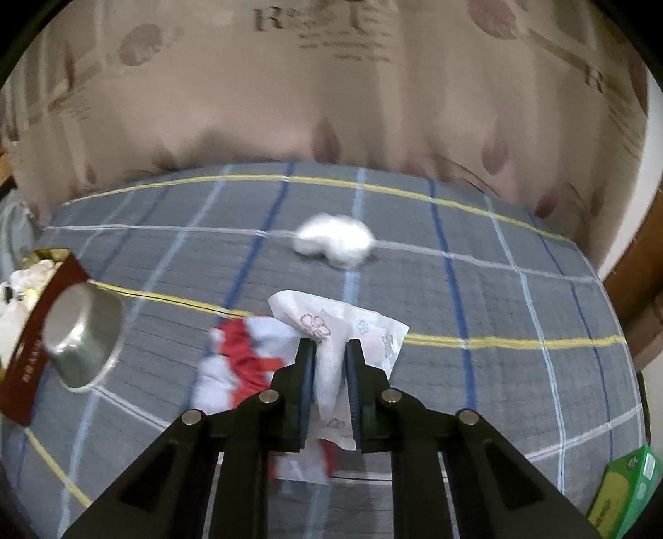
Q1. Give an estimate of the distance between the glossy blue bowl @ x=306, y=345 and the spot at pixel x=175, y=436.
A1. I can't find the glossy blue bowl in this picture.

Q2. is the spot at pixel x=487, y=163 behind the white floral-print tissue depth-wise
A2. Yes

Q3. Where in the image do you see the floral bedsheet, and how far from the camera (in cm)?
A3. This photo doesn't show any floral bedsheet.

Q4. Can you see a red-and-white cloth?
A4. Yes

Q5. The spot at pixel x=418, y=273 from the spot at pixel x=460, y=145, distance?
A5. Approximately 23.4 centimeters.

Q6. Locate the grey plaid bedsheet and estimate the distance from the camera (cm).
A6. x=518, y=298, 22.6 centimeters

